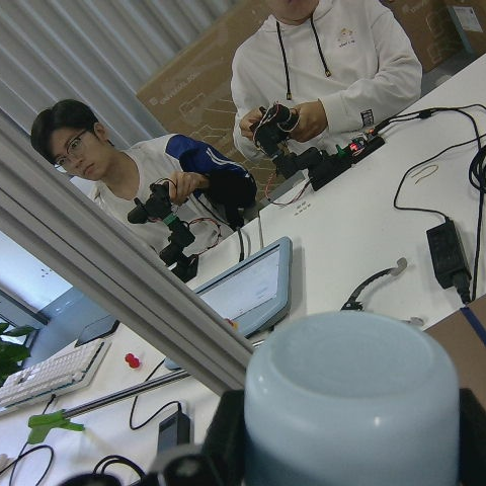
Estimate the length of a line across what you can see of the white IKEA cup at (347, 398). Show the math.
True size ≈ 5.4 cm
Endpoints: (245, 398), (458, 398)
Size in the image = 458 − 245 = 213 px
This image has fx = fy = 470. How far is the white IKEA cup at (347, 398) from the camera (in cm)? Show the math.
Distance from the camera = focal length × true size ÷ size in the image = 470 × 5.4 ÷ 213 = 11.9 cm
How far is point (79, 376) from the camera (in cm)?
109.9
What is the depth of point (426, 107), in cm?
107.5
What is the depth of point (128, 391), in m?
0.855
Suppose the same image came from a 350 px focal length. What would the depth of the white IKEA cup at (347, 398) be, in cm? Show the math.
Distance from the camera = focal length × true size ÷ size in the image = 350 × 5.4 ÷ 213 = 8.9 cm
